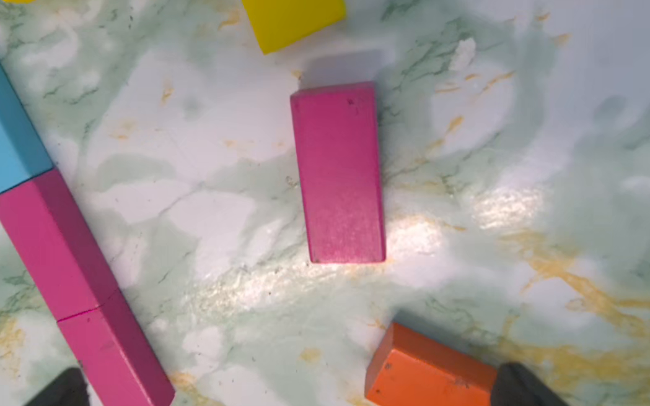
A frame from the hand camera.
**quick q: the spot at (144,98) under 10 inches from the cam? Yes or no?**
Yes.

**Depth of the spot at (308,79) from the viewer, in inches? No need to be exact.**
6 inches.

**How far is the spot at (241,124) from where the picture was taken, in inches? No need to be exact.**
6 inches.

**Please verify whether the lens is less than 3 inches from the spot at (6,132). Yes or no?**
No.

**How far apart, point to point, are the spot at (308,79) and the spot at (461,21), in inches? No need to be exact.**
2 inches.

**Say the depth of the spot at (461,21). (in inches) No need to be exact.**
5 inches.

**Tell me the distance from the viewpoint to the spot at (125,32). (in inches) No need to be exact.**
6 inches.

